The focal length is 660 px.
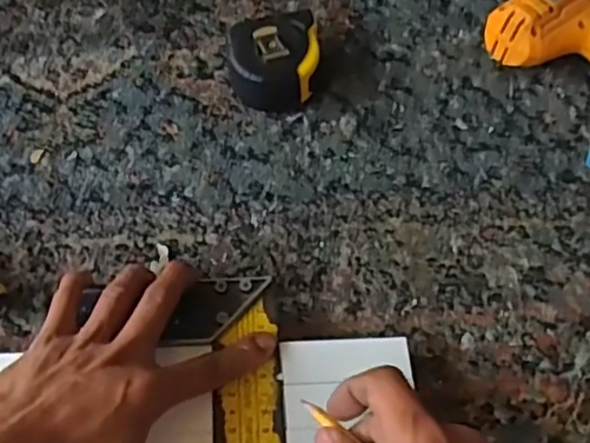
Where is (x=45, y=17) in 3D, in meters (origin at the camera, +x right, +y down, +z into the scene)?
(-0.208, -0.170, 0.540)

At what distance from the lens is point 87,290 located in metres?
0.392

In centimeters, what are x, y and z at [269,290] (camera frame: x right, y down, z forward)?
(-1.6, 4.2, 40.5)

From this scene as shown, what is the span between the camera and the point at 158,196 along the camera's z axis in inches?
18.27

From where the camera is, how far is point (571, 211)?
47.5 cm

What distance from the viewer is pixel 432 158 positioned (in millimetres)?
492

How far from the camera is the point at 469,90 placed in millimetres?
525

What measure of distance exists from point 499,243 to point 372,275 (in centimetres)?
9.1

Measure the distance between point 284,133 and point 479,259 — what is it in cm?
16.5

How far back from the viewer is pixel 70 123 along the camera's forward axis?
19.32 inches

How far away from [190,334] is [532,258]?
23.4cm

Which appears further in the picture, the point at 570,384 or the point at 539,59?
the point at 539,59

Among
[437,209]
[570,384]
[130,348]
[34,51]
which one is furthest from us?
[34,51]

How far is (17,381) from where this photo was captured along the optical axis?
0.320m

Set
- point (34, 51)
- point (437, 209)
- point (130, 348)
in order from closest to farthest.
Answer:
1. point (130, 348)
2. point (437, 209)
3. point (34, 51)

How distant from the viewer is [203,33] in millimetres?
540

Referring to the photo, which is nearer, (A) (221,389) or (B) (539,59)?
(A) (221,389)

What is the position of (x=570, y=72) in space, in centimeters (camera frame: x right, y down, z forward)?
(21.8, -11.8, 53.9)

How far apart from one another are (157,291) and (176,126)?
0.553 feet

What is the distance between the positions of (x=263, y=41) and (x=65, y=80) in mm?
160

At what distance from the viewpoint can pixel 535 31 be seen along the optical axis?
49.8 cm

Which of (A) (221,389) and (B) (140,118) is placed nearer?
(A) (221,389)

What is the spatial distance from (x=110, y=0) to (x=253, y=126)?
181 millimetres
